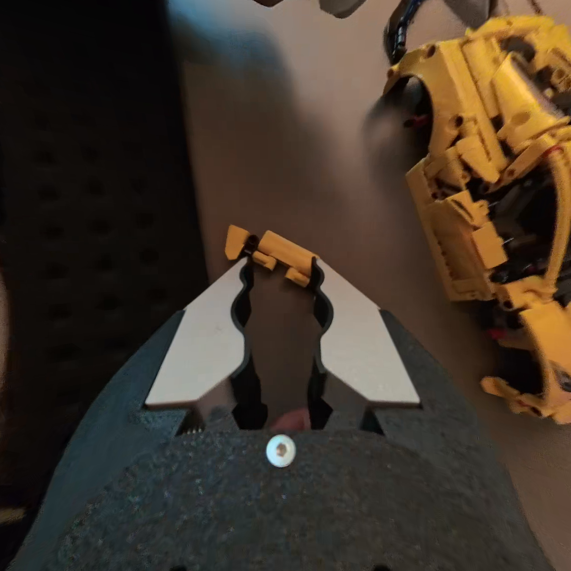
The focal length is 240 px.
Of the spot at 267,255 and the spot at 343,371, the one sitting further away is the spot at 267,255.
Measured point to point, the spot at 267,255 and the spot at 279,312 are 39 mm apart.
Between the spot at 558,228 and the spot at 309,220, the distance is 134 mm.
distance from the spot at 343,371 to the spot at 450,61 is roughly 194 mm
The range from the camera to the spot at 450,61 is 144 mm.
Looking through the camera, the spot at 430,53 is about 151 mm away.
